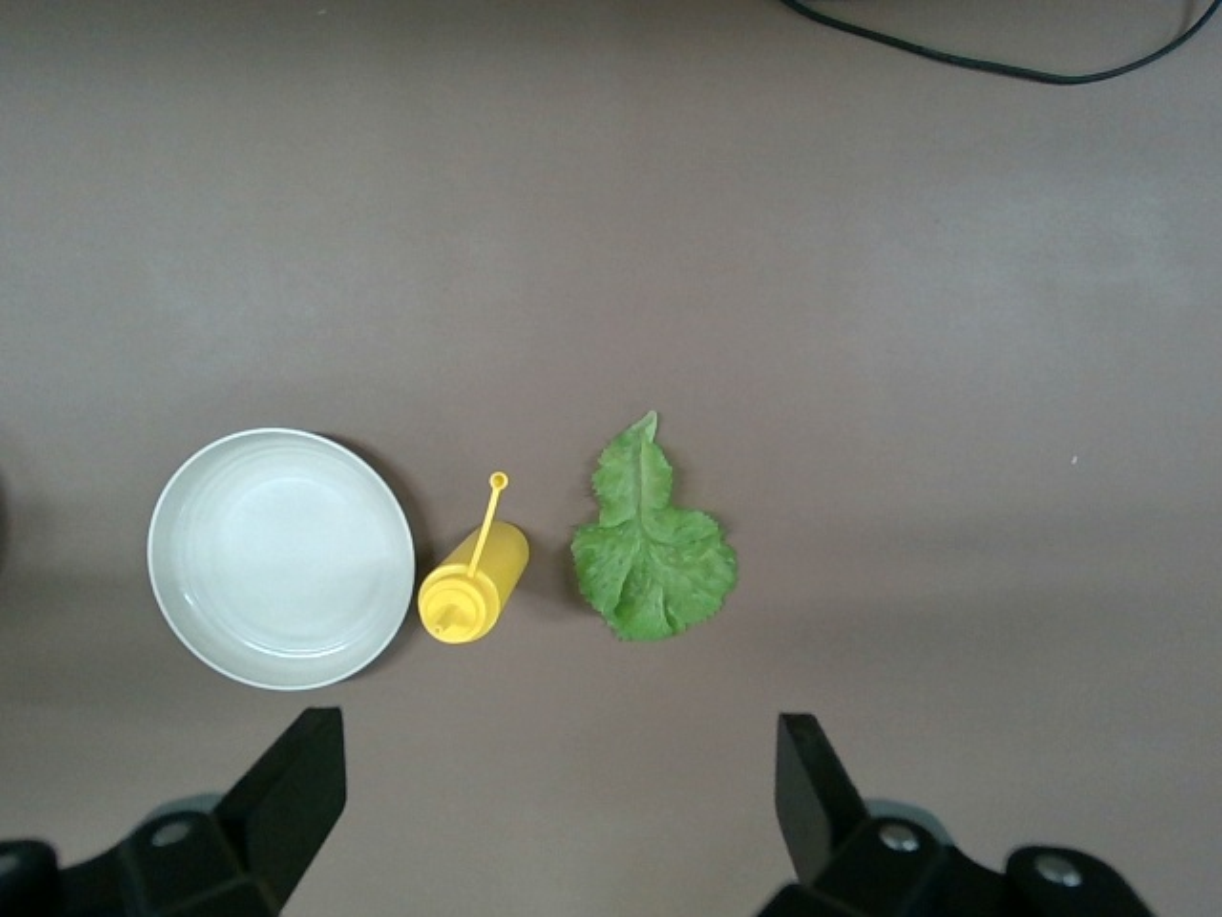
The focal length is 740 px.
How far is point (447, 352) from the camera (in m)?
0.547
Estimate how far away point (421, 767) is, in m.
0.584
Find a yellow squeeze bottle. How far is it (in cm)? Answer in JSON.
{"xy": [474, 587], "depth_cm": 41.7}
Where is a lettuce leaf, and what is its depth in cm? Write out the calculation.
Location: (653, 539)
Endpoints: (595, 465), (689, 627)
Span in pixels = sqrt((689 - 595)^2 + (627 - 465)^2) = 187 px
Actual span ≈ 14.2 cm
Depth = focal length * actual span / span in pixels = 740 * 14.2 / 187 = 56.2 cm
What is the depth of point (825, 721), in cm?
57.7
